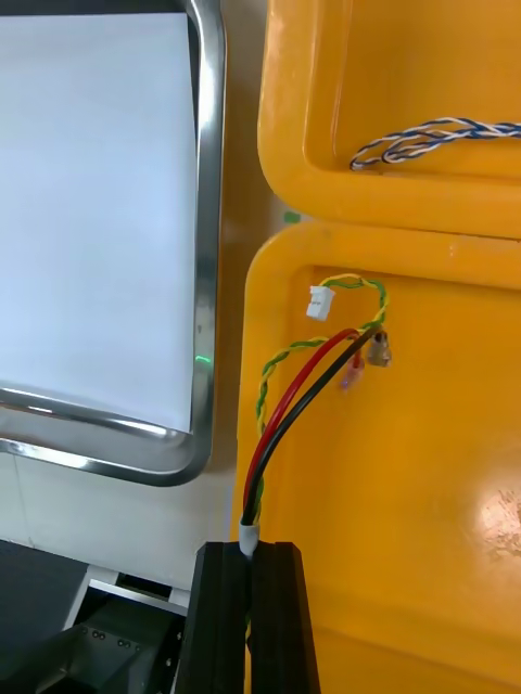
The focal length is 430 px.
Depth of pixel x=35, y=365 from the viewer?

27.8 centimetres.

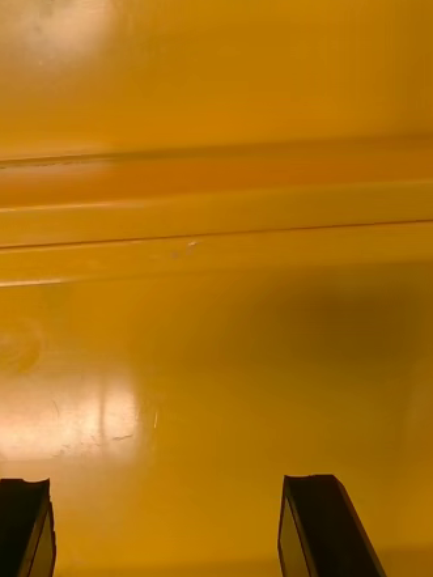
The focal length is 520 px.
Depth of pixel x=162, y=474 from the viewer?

31.1 centimetres.

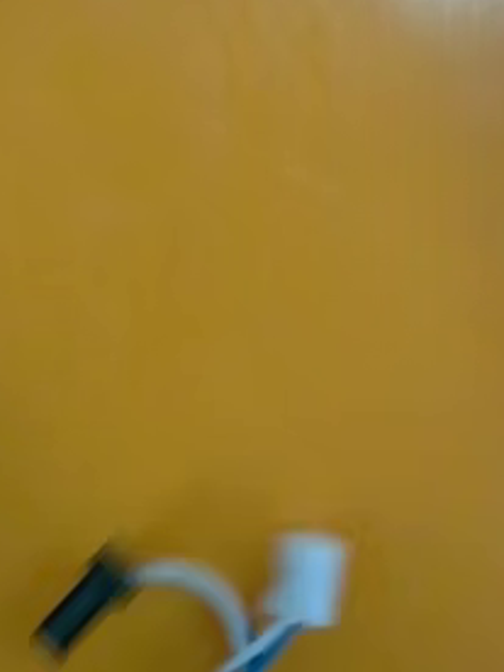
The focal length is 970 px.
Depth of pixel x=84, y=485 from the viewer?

9.4 centimetres.

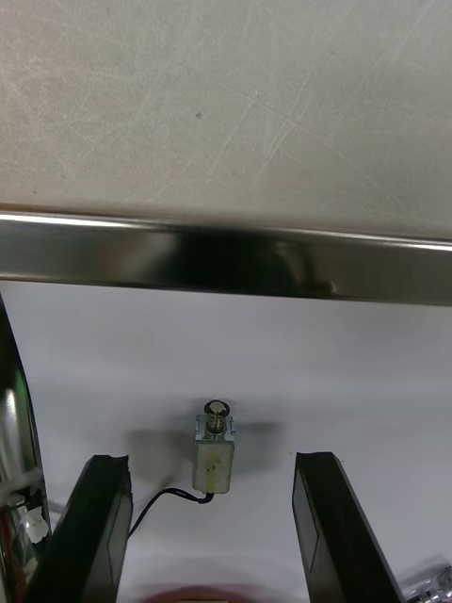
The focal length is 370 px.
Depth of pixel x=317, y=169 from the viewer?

8.4 centimetres.

